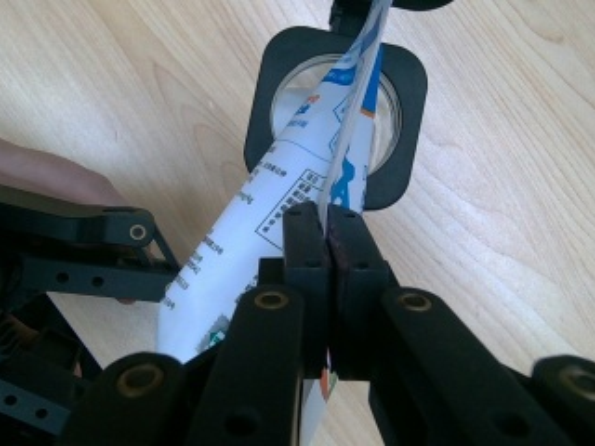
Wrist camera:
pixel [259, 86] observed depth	6.8 inches.
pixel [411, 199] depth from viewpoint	10.2 inches.
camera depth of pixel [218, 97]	9.9 inches.
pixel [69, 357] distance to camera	6.5 inches.
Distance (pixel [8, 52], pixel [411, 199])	10.6 inches.
